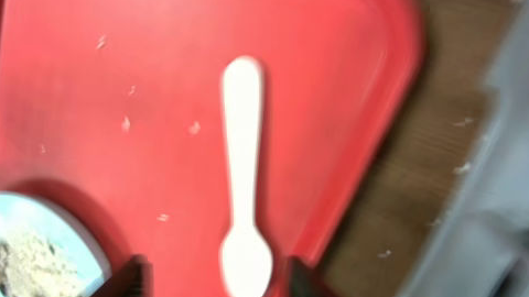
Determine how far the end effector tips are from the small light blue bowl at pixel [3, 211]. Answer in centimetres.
About 29.0 cm straight-line.
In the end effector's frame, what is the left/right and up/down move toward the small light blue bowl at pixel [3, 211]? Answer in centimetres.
It's 18.9 cm left and 11.7 cm down.
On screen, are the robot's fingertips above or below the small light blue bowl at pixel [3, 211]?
The robot's fingertips appear below the small light blue bowl at pixel [3, 211] in the photo.
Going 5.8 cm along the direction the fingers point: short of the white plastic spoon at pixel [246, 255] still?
yes
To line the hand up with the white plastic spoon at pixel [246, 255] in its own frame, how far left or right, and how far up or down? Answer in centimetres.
Go 2.1 cm right and 9.9 cm down.
